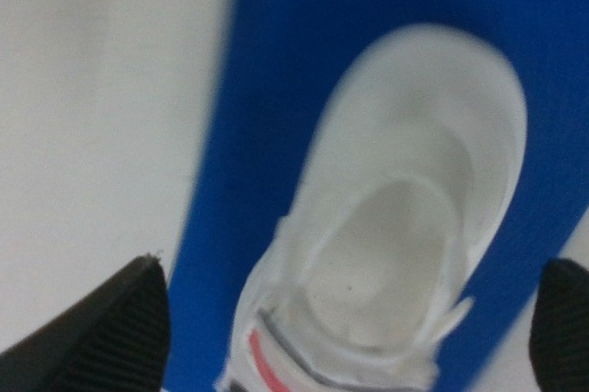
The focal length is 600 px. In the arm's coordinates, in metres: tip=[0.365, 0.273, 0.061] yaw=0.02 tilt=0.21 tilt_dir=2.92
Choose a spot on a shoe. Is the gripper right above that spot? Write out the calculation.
Shoe: pixel (400, 212)
Spot straight below the gripper: (371, 218)
Error right in the image: about 0.008 m
Error up in the image: about 0.003 m
Image right, in the arm's axes = (cos(yaw), sin(yaw)) = (cos(0.02), sin(0.02)) = (1.000, 0.020)
Image up, in the arm's axes = (-sin(yaw), cos(yaw)) = (-0.020, 1.000)
Move = error right * image right + error up * image up = 0.008 * (1.000, 0.020) + 0.003 * (-0.020, 1.000) = (0.008, 0.003) m
Goal = tip + move = (0.365, 0.273) + (0.008, 0.003) = (0.373, 0.276) m
Distance to move = sqrt(0.008^2 + 0.003^2) = 0.009 m
Lined up (within 0.02 m)? 0.009 < 0.02, so yes
